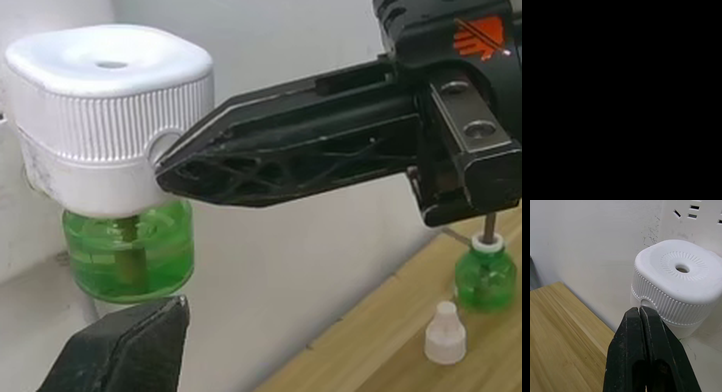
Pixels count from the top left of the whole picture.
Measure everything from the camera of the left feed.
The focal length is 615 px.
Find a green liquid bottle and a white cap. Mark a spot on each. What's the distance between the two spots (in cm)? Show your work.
Green liquid bottle: at (124, 248), depth: about 20.6 cm
White cap: at (446, 335), depth: about 41.8 cm
Offset in the image plane: about 15.8 cm
Depth offset = 41.8 - 20.6 = 21.2 cm
Straight-line distance = sqrt(offset in the image plane^2 + depth offset^2) = sqrt(15.8^2 + 21.2^2) = 26.4 cm
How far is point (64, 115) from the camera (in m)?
0.17
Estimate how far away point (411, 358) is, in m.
0.43
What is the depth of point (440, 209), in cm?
17.6
